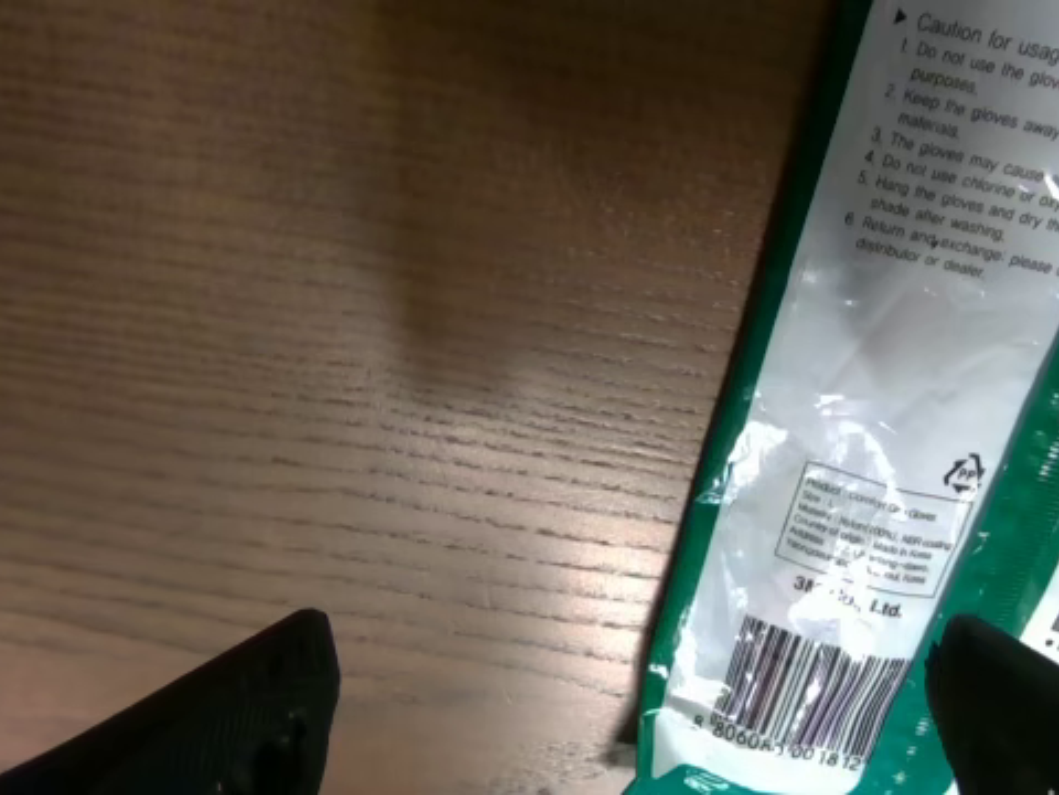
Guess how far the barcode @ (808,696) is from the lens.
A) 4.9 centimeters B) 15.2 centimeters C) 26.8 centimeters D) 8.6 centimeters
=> B)
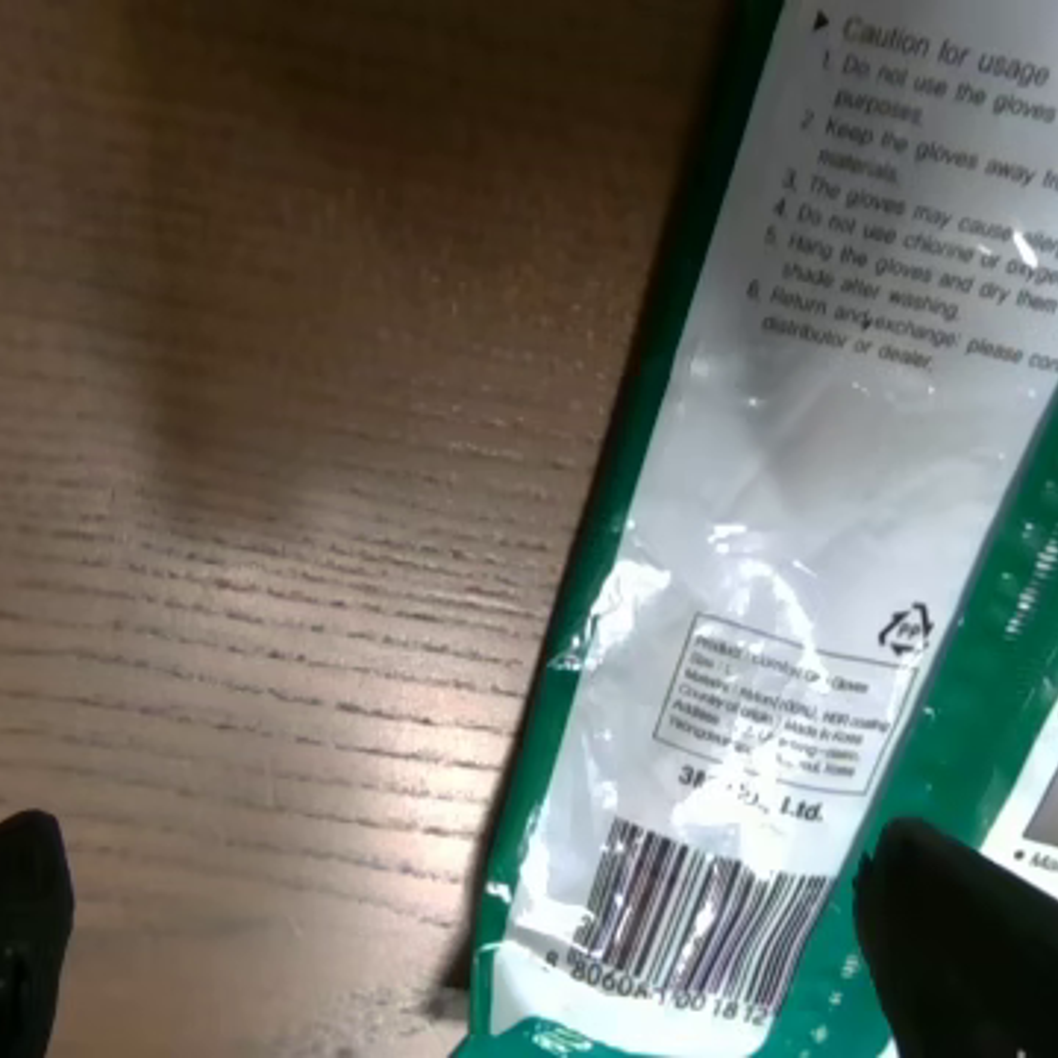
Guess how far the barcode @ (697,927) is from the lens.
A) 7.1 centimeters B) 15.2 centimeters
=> B)
